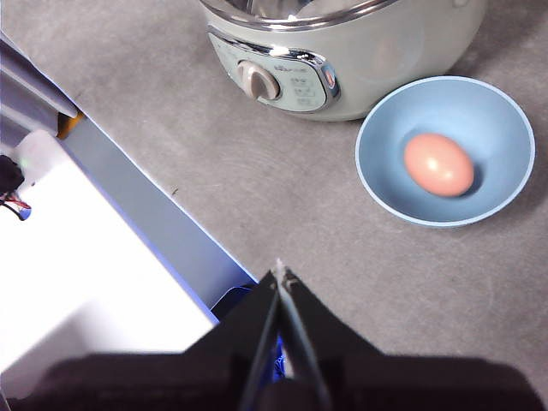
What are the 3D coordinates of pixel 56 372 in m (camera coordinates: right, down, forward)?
(-0.032, 0.024, 0.055)

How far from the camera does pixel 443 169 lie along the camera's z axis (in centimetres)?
29.7

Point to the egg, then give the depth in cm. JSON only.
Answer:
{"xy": [438, 165], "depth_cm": 29.8}

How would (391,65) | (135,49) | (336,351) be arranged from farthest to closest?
(135,49)
(391,65)
(336,351)

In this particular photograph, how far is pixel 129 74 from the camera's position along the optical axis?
49.0 centimetres

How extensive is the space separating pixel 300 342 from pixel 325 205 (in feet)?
0.879

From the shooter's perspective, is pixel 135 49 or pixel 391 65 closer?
pixel 391 65

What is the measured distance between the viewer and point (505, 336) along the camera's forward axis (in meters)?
0.279

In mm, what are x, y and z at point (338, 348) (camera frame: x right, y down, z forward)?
(12, 30, 82)

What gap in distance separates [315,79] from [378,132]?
2.72 inches

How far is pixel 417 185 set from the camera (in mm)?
325

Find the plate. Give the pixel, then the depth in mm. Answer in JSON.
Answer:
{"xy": [390, 154], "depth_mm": 333}

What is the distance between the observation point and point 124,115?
1.535ft

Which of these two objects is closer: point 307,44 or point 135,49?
point 307,44

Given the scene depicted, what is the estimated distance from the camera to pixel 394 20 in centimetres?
25.7

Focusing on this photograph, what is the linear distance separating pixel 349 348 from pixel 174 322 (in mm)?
307

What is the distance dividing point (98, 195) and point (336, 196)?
26.5 cm

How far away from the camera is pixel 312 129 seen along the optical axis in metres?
0.386

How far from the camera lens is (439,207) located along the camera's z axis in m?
0.309
